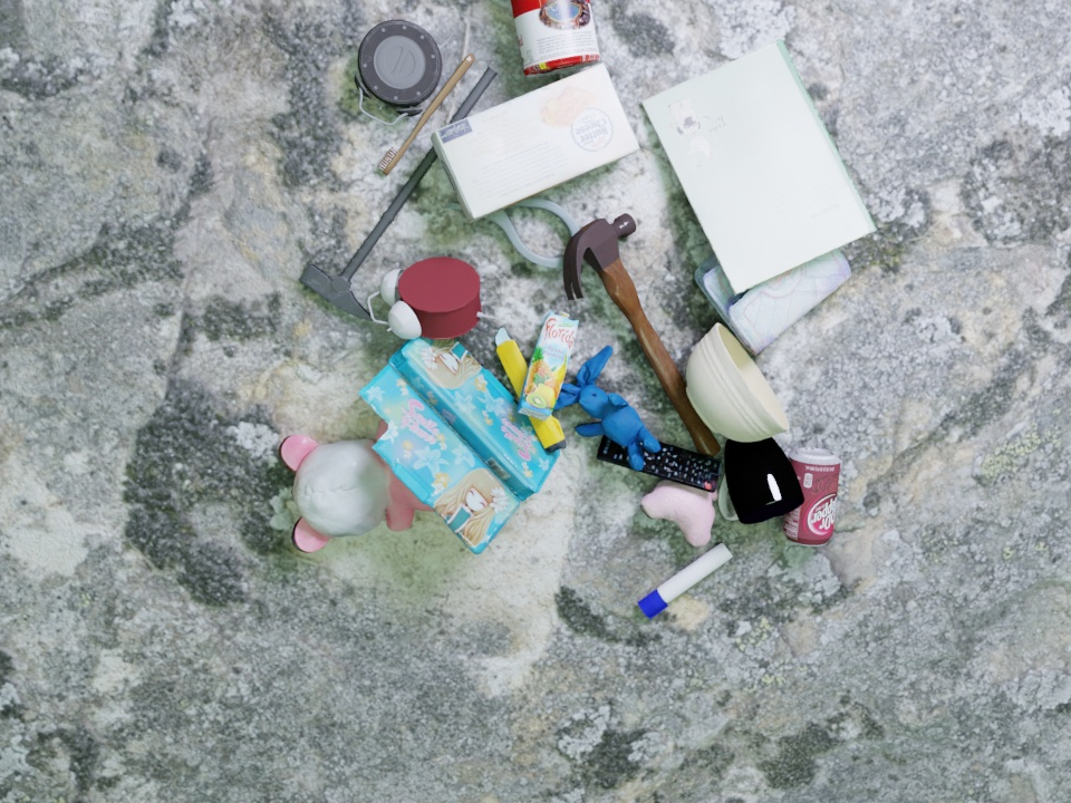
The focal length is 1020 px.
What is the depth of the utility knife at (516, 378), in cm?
121.7
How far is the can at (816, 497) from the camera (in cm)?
128.1
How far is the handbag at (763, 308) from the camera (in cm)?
121.8
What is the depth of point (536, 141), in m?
1.11
